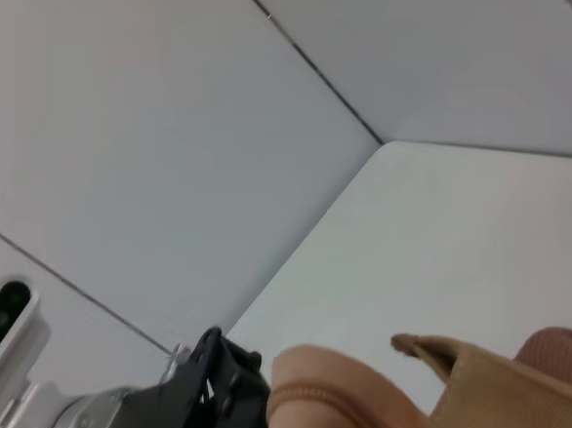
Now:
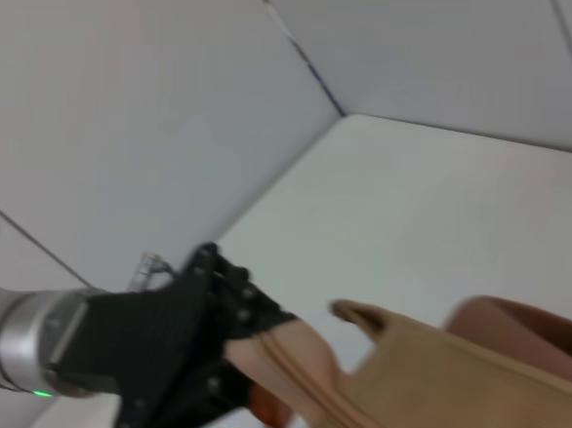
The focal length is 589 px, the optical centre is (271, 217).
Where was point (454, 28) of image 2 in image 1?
[485, 50]
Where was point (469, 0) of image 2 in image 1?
[497, 22]
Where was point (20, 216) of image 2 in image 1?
[75, 277]
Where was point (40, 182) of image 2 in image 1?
[92, 242]
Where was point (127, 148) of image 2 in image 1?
[171, 200]
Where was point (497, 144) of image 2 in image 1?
[545, 160]
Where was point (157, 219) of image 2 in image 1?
[207, 266]
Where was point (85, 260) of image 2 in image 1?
[140, 313]
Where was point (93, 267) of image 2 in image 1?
[149, 319]
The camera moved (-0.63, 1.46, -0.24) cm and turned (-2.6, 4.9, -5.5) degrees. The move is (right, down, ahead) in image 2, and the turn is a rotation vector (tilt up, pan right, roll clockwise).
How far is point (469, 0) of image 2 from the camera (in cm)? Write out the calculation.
Same point in image 1: (497, 22)
Lens distortion: small
Without the rotation = (497, 22) rotated by (2.6, -4.9, 5.5) degrees = (462, 18)
Disparity in y = 18 - 0 = 18 px
Pixels from centre = 18 - 217 = -199 px
Depth = (focal length · move down - pixels from centre · move ahead) / disparity = (589 · 1.46 - (-199) · (-0.24)) / 18 = (859.94 - 47.76) / 18 = 812.18 / 18 = 45.1 cm
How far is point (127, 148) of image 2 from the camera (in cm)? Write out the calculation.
Same point in image 1: (171, 200)
Lens distortion: small
Without the rotation = (171, 200) rotated by (2.6, -4.9, 5.5) degrees = (121, 160)
Disparity in y = 160 - 148 = 12 px
Pixels from centre = 160 - 217 = -57 px
Depth = (focal length · move down - pixels from centre · move ahead) / disparity = (589 · 1.46 - (-57) · (-0.24)) / 12 = (859.94 - 13.68) / 12 = 846.26 / 12 = 70.5 cm
